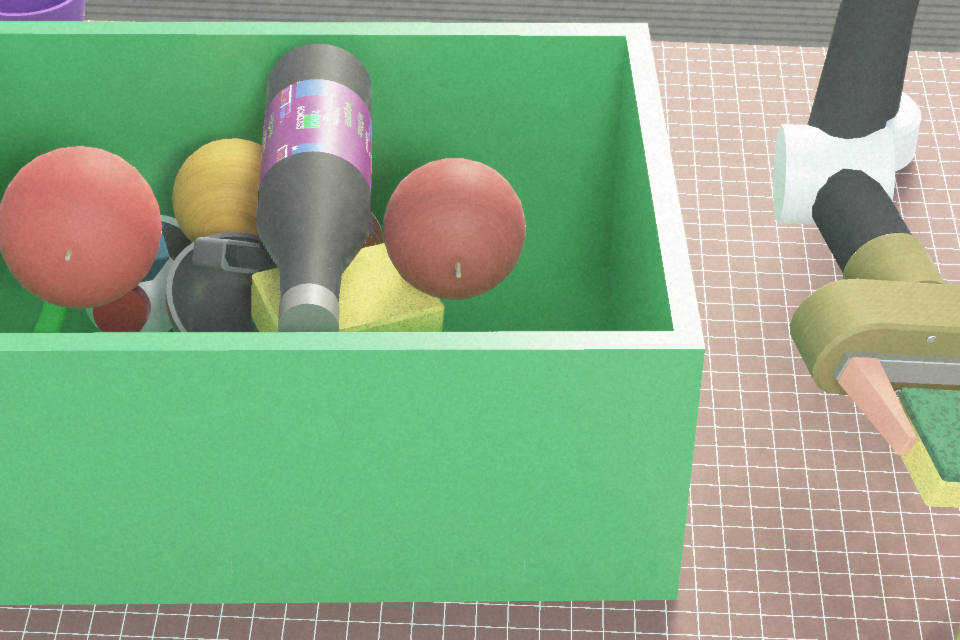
Compared to the surface at (670, 544), how much farther from the lens is the surface at (162, 167)? I need it in metres. A rough figure will do. Number only. -> 0.2
Compared to the bottle at (315, 179), how much farther from the lens is the surface at (389, 13)? I need it in metres. A rough figure will do. Number only. -> 2.1
Compared to the plug at (230, 255), how much farther from the lens is the surface at (686, 149)? I need it in metres. A rough figure will do. Number only. -> 0.3
Compared to the surface at (83, 435), how much farther from the lens is the surface at (558, 49)? I need it in metres. A rough figure will do. Number only. -> 0.2
distance from camera to the surface at (249, 77)? I need it in metres. A rough figure will do. Number only. -> 1.3
How far are the surface at (389, 13) and the surface at (558, 49) from each other? I need it in metres. A rough figure will do. Number only. -> 2.0
